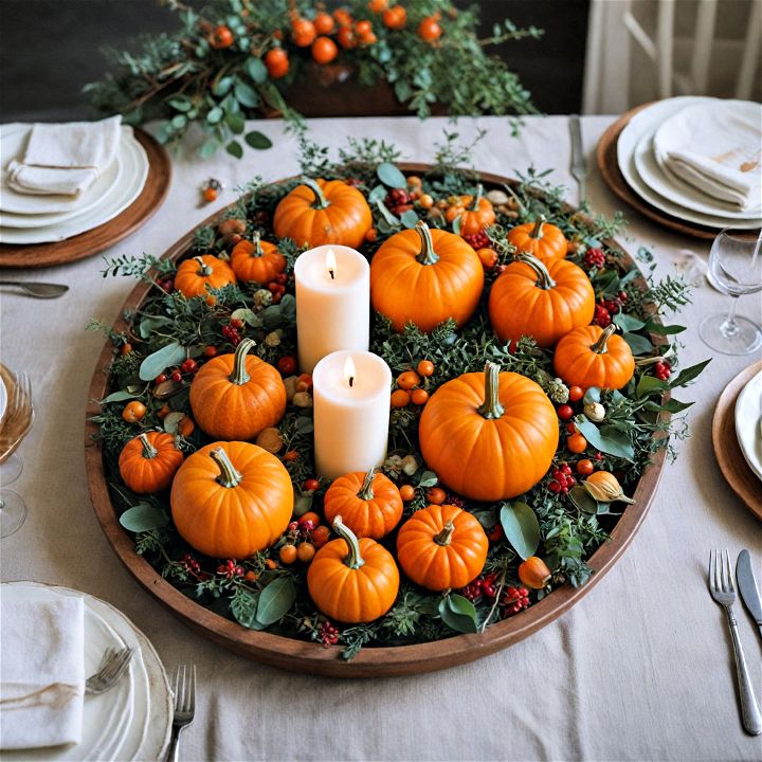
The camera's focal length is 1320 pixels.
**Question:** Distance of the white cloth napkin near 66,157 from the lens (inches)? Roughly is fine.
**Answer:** Somewhere near 68 inches.

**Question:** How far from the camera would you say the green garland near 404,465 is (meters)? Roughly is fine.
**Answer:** Depth: 1.36 meters.

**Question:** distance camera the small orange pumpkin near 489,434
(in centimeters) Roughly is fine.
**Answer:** Somewhere near 131 centimeters.

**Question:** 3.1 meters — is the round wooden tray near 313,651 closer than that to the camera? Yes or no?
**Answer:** yes

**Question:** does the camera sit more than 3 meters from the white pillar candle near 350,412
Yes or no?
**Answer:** no

